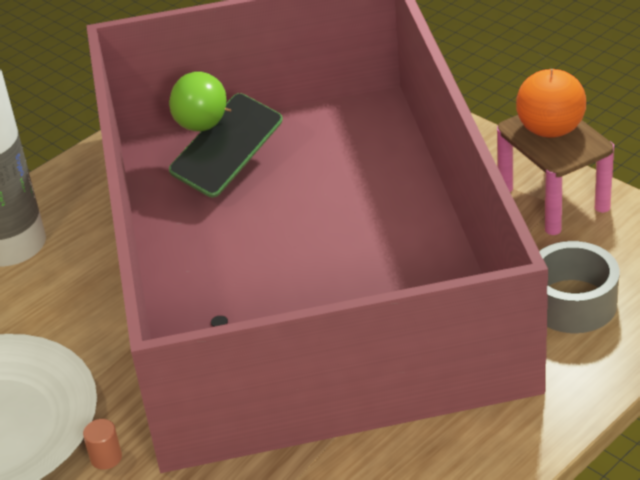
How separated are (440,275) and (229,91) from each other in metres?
0.426

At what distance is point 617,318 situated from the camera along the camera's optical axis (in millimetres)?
1557

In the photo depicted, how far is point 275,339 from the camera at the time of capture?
1.360m

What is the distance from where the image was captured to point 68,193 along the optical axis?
5.956 ft

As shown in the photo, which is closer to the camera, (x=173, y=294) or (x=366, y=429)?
(x=366, y=429)

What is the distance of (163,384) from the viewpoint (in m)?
1.369

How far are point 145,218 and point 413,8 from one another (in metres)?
0.414

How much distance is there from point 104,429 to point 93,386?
85mm

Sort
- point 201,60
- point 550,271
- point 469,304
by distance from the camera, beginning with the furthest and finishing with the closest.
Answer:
1. point 201,60
2. point 550,271
3. point 469,304

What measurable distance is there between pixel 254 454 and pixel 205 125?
0.472m

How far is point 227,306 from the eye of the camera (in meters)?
1.621

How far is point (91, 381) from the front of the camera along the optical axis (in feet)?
4.983

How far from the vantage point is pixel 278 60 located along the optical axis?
6.121ft

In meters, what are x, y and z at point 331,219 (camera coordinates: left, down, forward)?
(-0.014, -0.024, 1.724)

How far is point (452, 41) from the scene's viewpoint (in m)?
3.288

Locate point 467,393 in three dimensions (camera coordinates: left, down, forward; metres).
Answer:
(-0.149, 0.155, 1.458)
